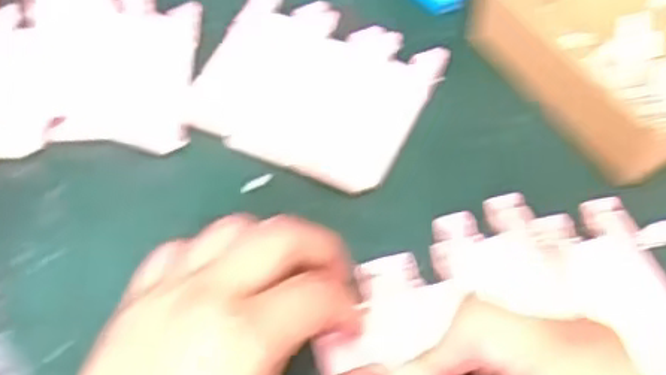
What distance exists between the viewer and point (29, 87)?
45.6cm

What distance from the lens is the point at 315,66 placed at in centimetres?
47.5

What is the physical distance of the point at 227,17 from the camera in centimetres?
49.3

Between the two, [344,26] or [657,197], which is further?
[344,26]

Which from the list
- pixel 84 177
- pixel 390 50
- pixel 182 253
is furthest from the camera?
pixel 390 50

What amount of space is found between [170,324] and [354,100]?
0.188 meters

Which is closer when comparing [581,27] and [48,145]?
[48,145]

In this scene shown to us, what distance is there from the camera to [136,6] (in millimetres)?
479

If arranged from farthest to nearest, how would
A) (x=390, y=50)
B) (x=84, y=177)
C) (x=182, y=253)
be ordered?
(x=390, y=50)
(x=84, y=177)
(x=182, y=253)

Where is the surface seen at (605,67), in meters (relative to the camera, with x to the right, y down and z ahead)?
(0.161, -0.071, 0.489)

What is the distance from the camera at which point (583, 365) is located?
0.278 m

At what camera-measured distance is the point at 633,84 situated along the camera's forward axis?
0.472 metres

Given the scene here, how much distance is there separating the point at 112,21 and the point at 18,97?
0.226 ft

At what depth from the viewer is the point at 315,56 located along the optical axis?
48.0 centimetres

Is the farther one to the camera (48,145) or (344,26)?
(344,26)

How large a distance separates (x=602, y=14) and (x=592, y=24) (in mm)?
11

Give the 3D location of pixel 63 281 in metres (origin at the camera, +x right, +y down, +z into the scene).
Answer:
(-0.131, 0.046, 0.404)

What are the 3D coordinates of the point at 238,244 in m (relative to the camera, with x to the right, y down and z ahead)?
(-0.040, 0.024, 0.350)

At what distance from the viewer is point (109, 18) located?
1.561ft

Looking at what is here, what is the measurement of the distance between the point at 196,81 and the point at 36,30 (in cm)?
9.8

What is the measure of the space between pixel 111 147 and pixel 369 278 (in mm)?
158

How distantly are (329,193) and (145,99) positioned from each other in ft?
0.384

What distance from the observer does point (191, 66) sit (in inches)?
18.52
